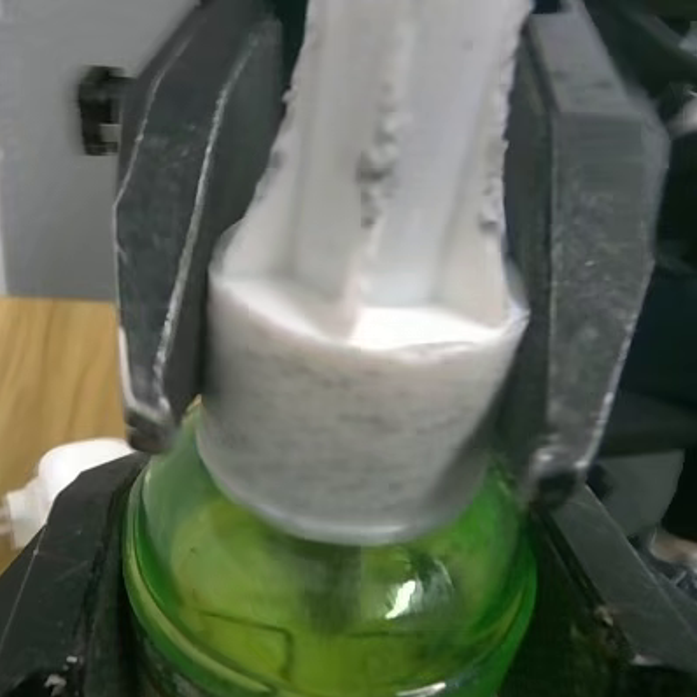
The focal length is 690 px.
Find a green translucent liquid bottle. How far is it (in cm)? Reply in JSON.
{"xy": [321, 675], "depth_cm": 5.9}
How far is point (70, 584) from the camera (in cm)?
6.4
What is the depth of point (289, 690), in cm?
5.9
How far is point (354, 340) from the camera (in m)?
0.05
